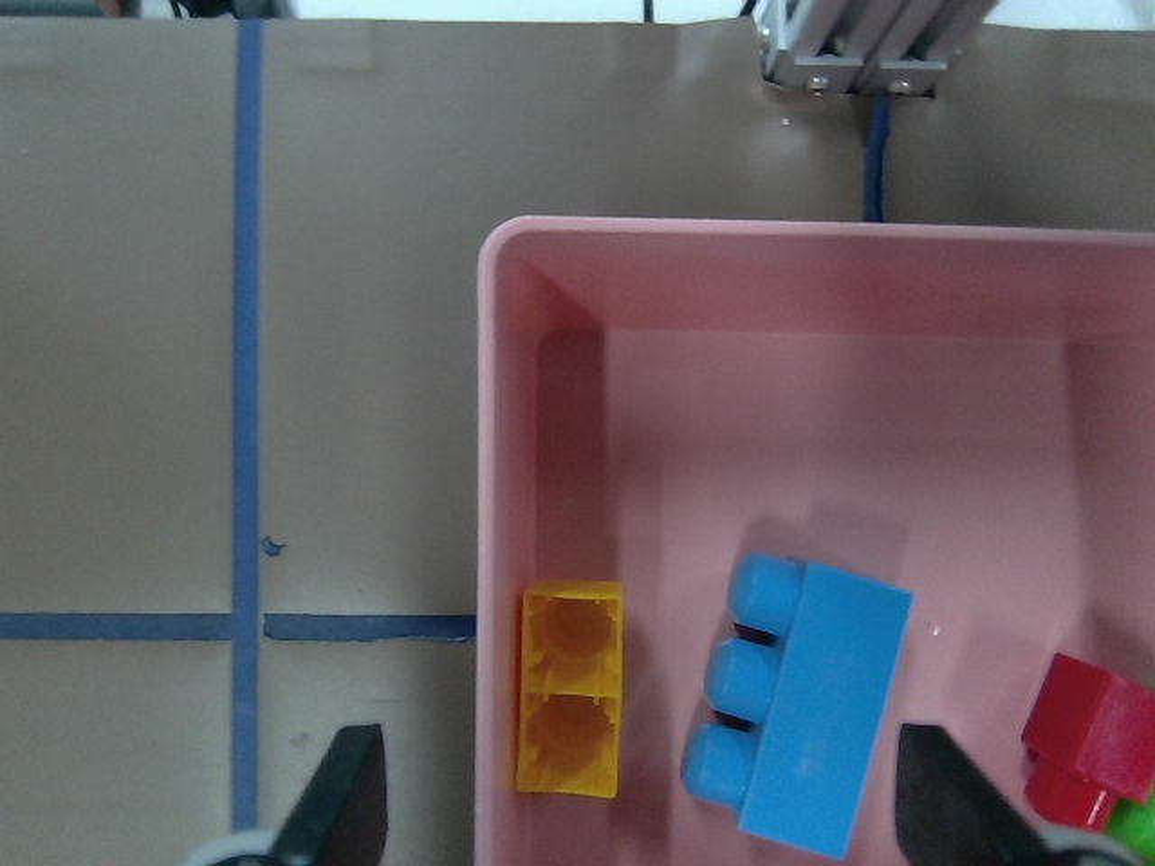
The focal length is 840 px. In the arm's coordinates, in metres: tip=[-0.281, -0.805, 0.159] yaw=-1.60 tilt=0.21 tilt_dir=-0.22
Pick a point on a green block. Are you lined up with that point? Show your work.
Green block: at (1128, 829)
Spot straight below the gripper: (610, 646)
Gap right in the picture: about 0.187 m
Gap up in the picture: about -0.075 m
Picture right, in the arm's axes = (cos(yaw), sin(yaw)) = (cos(-1.60), sin(-1.60)) = (-0.029, -1.000)
Picture up, in the arm's axes = (-sin(yaw), cos(yaw)) = (1.000, -0.029)
Move = gap right * picture right + gap up * picture up = 0.187 * (-0.029, -1.000) + (-0.075) * (1.000, -0.029) = (-0.080, -0.185) m
Target = tip + move = (-0.281, -0.805) + (-0.080, -0.185) = (-0.361, -0.990) m
Length of the move = sqrt((-0.080)^2 + (-0.185)^2) = 0.202 m
Lined up (within 0.02 m)? 0.202 >= 0.02, so no
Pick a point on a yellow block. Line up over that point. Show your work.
Yellow block: at (571, 617)
Spot straight below the gripper: (610, 646)
Gap right in the picture: about -0.012 m
Gap up in the picture: about 0.010 m
Picture right, in the arm's axes = (cos(yaw), sin(yaw)) = (cos(-1.60), sin(-1.60)) = (-0.029, -1.000)
Picture up, in the arm's axes = (-sin(yaw), cos(yaw)) = (1.000, -0.029)
Move = gap right * picture right + gap up * picture up = -0.012 * (-0.029, -1.000) + 0.010 * (1.000, -0.029) = (0.010, 0.012) m
Target = tip + move = (-0.281, -0.805) + (0.010, 0.012) = (-0.271, -0.793) m
Length of the move = sqrt(0.010^2 + 0.012^2) = 0.016 m
Lined up to begin with (within 0.02 m)? 0.016 < 0.02, so yes
